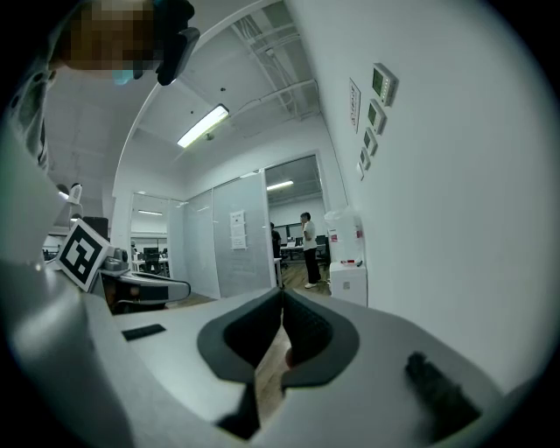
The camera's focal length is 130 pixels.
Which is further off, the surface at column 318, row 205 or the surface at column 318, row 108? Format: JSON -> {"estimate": "surface at column 318, row 205"}
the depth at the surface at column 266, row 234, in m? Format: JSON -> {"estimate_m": 2.04}
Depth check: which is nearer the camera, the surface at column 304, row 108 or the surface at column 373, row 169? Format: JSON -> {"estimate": "surface at column 373, row 169"}
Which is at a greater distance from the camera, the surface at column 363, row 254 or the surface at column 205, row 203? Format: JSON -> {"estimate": "surface at column 205, row 203"}
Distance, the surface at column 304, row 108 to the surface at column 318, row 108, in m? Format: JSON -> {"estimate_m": 0.26}
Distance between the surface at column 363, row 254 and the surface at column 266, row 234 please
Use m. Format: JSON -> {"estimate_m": 1.42}
